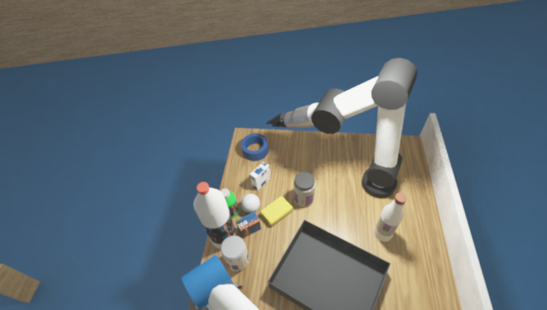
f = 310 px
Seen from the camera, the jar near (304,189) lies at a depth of 103.0 cm.
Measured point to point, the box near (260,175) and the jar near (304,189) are 18.1 cm apart.
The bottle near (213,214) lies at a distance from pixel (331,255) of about 40.9 cm.
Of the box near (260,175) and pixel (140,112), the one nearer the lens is the box near (260,175).
